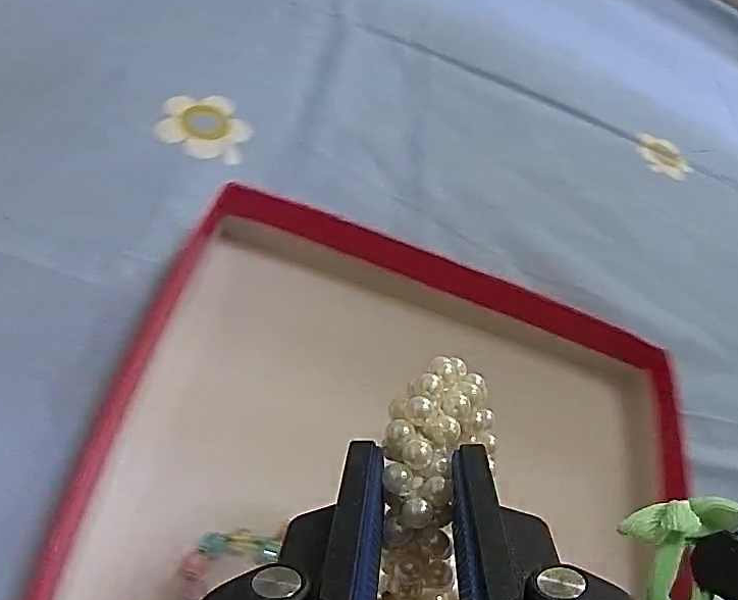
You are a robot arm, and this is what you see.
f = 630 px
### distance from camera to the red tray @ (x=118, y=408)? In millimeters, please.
Depth: 186 mm.

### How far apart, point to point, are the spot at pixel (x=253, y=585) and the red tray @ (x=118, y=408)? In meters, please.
My estimate is 0.128 m.

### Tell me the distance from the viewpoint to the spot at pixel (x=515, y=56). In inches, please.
16.8 in or so.

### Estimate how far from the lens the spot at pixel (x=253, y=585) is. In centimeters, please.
The camera is 7.5 cm from the spot at pixel (x=253, y=585).

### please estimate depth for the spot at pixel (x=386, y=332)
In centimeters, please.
25.7 cm or so.

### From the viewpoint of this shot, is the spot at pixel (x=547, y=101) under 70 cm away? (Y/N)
Y

